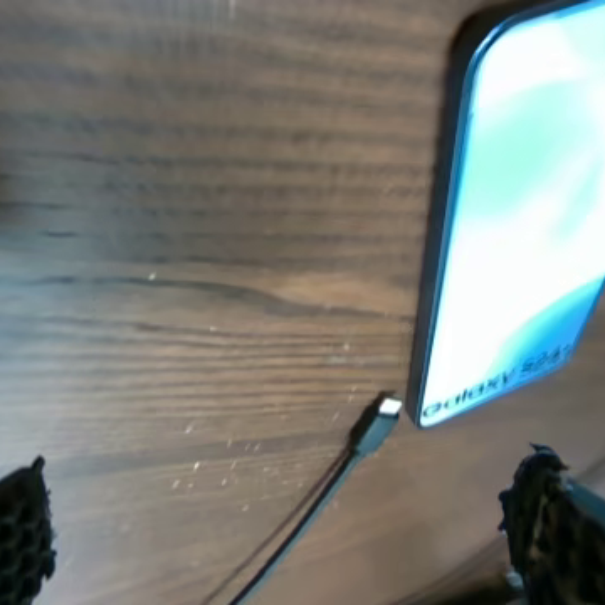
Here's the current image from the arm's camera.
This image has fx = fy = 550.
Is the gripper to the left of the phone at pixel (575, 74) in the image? yes
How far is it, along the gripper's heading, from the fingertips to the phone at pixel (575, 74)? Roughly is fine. approx. 6 centimeters
